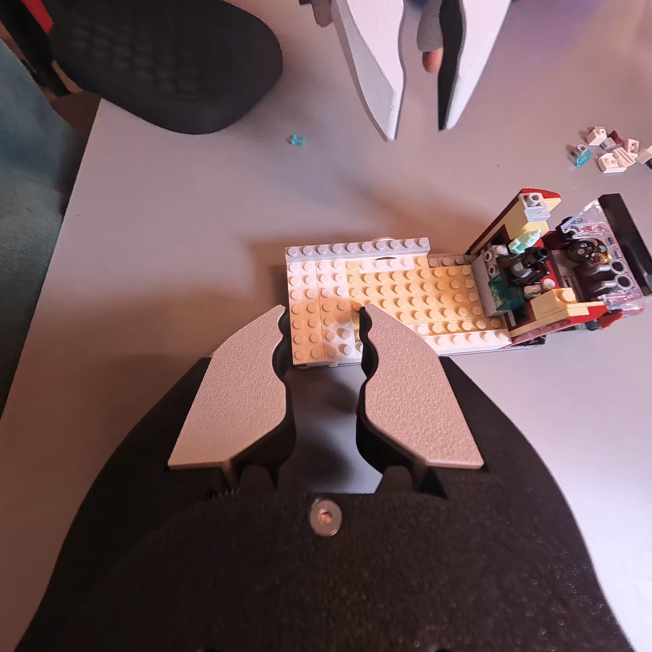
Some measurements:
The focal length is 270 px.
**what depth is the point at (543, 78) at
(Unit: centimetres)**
23.3cm

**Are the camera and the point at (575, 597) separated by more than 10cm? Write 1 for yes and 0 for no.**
0

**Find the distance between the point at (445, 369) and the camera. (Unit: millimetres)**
89mm

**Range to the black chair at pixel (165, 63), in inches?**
7.9in

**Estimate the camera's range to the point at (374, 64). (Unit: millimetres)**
115mm

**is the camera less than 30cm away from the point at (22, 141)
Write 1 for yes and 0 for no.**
1

